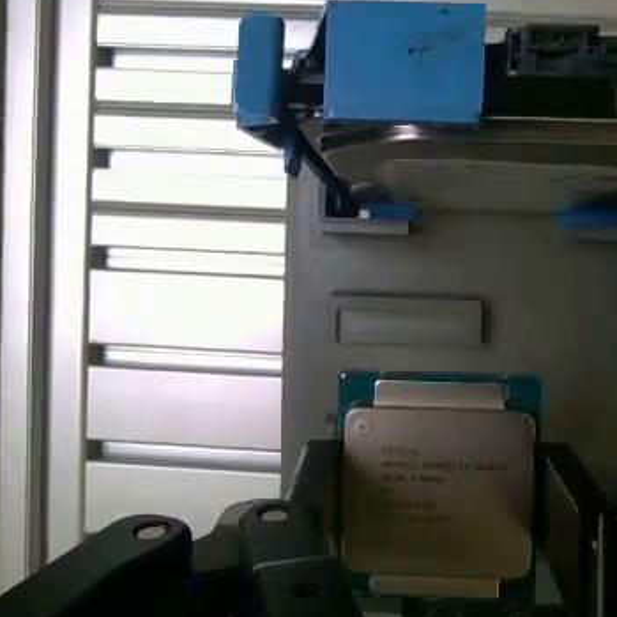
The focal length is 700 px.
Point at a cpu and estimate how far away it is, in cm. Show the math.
Pixel: (437, 479)
Edge pixels: (436, 596), (439, 375)
Size in pixels = sqrt((439 - 436)^2 + (596 - 375)^2) = 221 px
Actual size: about 4.4 cm
Depth = focal length * actual size / size in pixels = 700 * 4.4 / 221 = 13.9 cm
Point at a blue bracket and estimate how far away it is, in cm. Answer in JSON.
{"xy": [407, 64], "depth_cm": 11.2}
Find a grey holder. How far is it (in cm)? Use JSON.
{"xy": [557, 313], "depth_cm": 26.5}
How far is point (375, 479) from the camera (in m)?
0.14
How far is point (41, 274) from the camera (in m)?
0.28
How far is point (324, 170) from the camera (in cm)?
17.9
